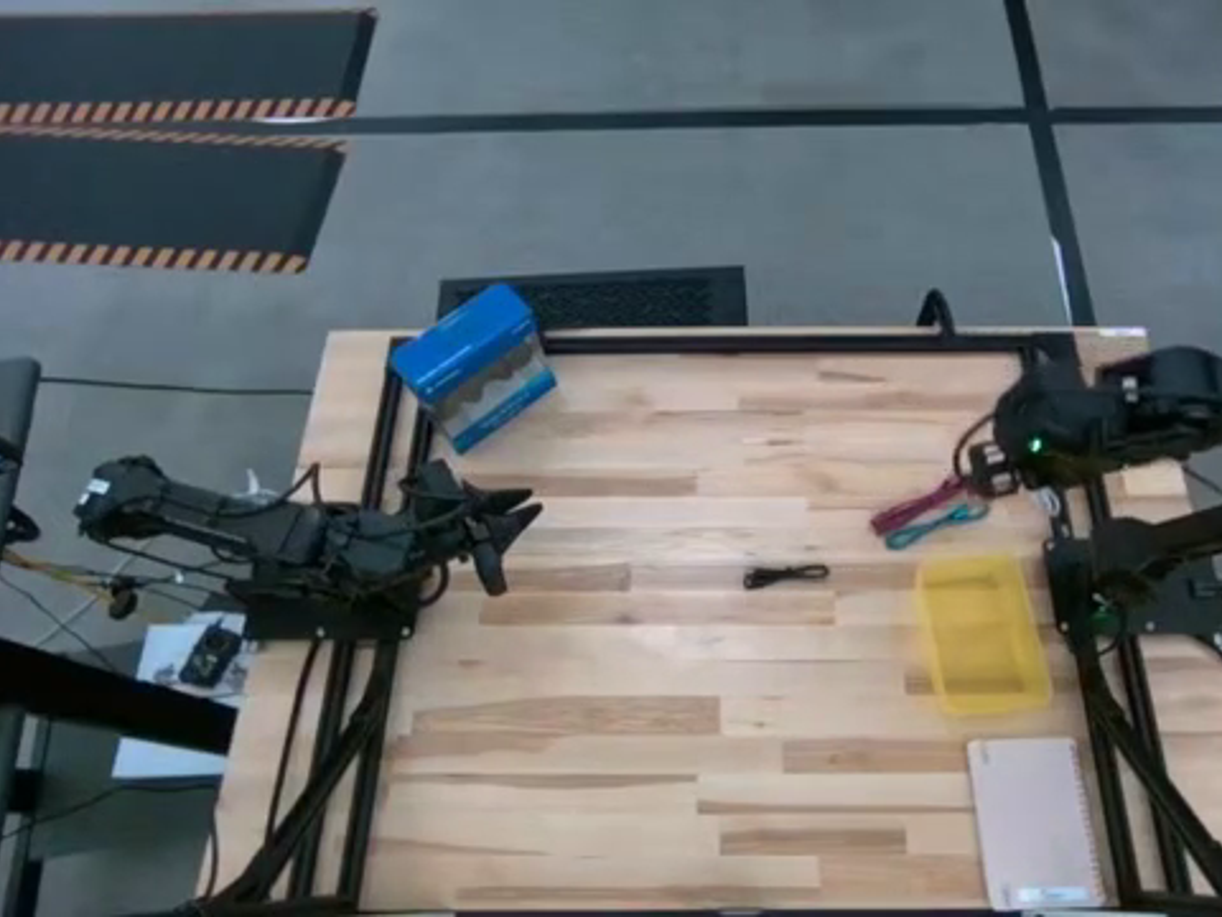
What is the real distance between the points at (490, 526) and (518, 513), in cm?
4.7
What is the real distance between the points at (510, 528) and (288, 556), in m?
0.222
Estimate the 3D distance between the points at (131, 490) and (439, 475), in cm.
30.9
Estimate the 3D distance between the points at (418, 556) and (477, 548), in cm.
6.9
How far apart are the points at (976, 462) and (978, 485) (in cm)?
2.2
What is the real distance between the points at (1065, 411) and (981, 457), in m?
0.122
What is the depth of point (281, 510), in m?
0.835
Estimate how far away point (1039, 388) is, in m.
0.645
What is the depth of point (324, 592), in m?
0.907
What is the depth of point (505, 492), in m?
0.934
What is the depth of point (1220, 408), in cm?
60.0
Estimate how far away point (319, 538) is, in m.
0.829
